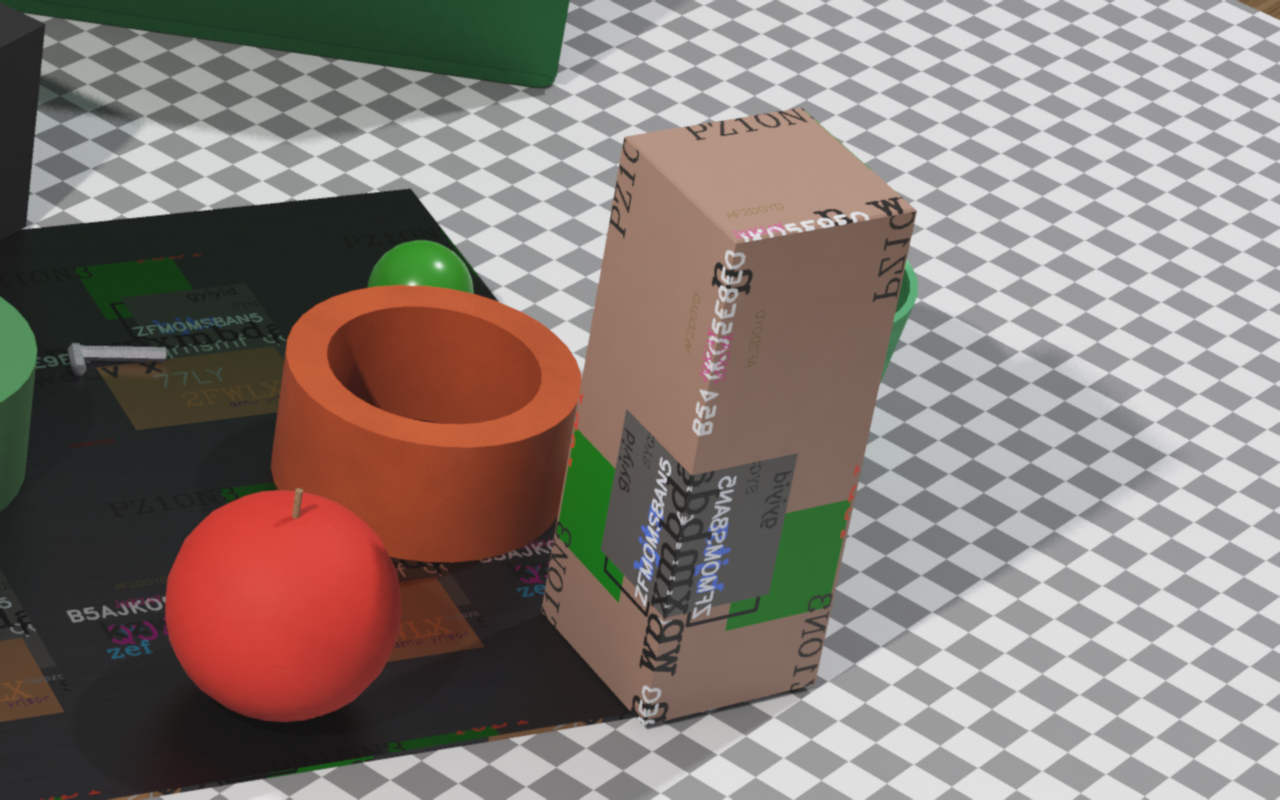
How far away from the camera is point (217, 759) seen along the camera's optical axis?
4.787ft

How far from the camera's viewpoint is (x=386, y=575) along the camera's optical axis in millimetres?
1462

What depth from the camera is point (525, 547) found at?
5.209ft

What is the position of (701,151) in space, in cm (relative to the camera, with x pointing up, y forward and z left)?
(8.0, 145.4, -2.0)

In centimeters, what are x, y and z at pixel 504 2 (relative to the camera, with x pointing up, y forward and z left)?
(16.2, 184.6, 5.5)

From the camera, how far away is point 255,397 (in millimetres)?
1642

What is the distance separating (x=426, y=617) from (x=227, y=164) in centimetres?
30.6

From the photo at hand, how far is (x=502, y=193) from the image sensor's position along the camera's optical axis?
1798mm

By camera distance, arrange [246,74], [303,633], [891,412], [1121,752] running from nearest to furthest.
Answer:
1. [303,633]
2. [1121,752]
3. [891,412]
4. [246,74]

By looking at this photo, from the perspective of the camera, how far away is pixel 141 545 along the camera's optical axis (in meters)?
1.553

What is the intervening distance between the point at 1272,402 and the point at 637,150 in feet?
1.309

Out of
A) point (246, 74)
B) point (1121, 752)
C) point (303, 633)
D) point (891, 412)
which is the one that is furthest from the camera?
point (246, 74)

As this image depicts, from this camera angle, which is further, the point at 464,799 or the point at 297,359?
the point at 297,359

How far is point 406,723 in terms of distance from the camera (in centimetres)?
149.1

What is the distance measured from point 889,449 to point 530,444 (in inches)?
7.01

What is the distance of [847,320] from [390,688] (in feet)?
0.653

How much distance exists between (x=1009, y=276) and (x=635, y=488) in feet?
1.180

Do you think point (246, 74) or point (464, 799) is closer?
point (464, 799)

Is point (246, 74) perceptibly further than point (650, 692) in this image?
Yes

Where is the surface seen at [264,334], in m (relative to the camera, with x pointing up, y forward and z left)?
(0.024, 1.679, 0.139)

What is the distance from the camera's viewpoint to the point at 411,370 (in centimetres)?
163.4

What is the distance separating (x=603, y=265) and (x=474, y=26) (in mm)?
394

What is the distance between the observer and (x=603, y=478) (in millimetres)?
1503
